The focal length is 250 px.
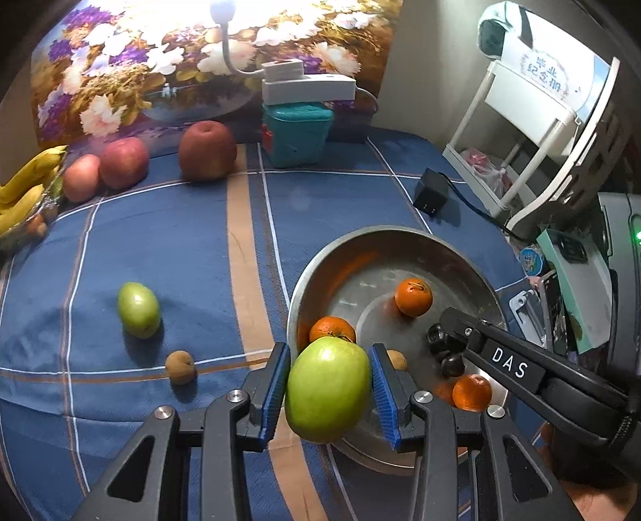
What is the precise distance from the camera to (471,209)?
373 millimetres

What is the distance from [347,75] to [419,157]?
0.21 m

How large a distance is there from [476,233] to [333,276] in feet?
0.88

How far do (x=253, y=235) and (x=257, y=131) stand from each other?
0.20m

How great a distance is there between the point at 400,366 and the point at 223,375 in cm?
14.0

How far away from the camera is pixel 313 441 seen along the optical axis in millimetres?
89

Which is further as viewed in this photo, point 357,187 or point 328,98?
point 357,187

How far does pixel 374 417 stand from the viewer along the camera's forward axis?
6.74 inches

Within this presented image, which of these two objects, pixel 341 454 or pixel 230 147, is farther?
pixel 230 147

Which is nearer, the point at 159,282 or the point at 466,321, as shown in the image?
the point at 466,321

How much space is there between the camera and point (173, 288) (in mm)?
197

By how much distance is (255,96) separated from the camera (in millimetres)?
296

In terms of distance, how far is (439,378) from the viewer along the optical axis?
0.655ft

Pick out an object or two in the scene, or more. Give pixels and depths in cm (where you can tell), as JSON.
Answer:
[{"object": "teal box", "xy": [296, 134], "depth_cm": 28.2}, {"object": "white lamp", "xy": [297, 83], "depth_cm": 24.4}, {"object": "blue tablecloth", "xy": [166, 240], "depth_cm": 22.3}, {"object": "floral painting", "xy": [166, 70]}, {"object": "green apple", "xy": [328, 389], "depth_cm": 8.8}]

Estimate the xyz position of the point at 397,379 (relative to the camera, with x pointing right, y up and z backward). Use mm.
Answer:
(29, -44, -82)

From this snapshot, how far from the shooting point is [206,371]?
167mm

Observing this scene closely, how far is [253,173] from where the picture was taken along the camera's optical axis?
302 millimetres

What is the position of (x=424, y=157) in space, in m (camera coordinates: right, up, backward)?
(0.206, 0.211, -0.439)
